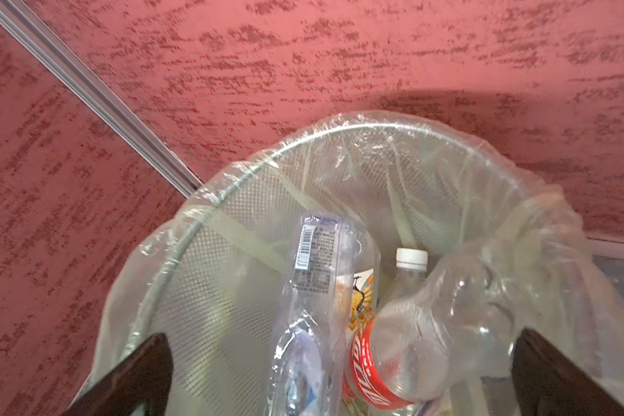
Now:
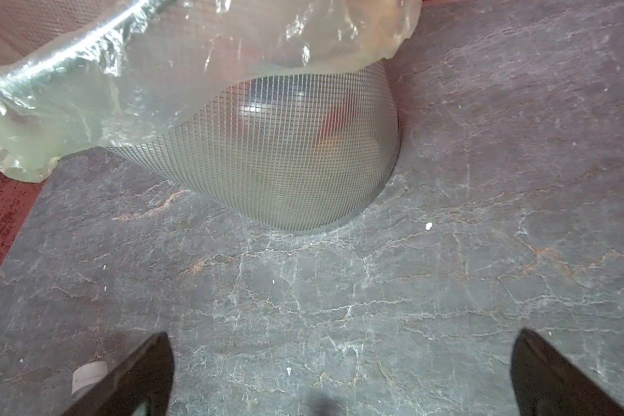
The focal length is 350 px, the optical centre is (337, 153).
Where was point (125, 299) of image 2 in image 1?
out of view
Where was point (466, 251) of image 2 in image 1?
out of view
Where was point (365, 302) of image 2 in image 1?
out of view
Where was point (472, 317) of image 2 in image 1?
out of view
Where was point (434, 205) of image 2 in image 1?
out of view
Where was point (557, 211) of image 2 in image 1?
out of view
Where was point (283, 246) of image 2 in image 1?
out of view
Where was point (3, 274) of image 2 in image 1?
out of view
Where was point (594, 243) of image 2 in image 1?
out of view
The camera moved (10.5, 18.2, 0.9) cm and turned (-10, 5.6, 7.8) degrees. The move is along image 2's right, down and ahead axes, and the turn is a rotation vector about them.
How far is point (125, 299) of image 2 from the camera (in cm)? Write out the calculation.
In image 1: out of view, so can't triangulate
Depth by eye ≈ 43.2 cm
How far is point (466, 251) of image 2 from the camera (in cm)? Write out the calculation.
In image 1: out of view, so can't triangulate
Depth by eye ≈ 31.5 cm
